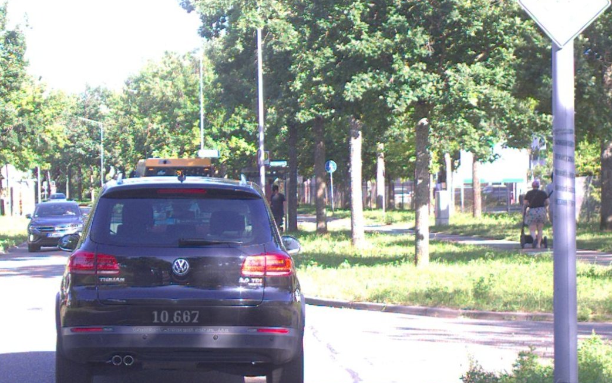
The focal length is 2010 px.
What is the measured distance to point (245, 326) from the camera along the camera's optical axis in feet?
45.6

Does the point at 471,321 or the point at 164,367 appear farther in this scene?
the point at 471,321

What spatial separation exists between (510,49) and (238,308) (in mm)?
22411

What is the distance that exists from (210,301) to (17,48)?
66329 mm

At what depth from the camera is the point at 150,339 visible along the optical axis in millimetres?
13860

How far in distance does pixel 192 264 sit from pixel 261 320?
0.62 m

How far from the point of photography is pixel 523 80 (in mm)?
33965

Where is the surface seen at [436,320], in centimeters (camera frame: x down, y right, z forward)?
(162, 165, 2553)

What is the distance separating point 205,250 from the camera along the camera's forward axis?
13812 mm

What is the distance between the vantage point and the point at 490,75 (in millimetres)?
33494

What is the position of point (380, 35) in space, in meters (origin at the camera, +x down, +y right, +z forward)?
(-2.63, 1.28, 34.39)

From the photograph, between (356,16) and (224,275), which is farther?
(356,16)

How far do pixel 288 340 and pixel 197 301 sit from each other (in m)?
0.73

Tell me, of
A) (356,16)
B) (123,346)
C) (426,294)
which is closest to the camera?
(123,346)

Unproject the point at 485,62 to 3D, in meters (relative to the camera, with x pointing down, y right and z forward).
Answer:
(-2.20, 3.06, 34.55)

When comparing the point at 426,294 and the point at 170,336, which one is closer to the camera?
the point at 170,336

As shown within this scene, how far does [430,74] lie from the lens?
33852mm

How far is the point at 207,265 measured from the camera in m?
13.9

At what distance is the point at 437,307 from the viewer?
89.6 ft

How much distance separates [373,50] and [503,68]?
220 centimetres

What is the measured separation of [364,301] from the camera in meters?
28.5

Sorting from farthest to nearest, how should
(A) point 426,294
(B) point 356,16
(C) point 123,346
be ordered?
(B) point 356,16
(A) point 426,294
(C) point 123,346

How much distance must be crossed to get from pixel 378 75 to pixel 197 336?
20835 millimetres
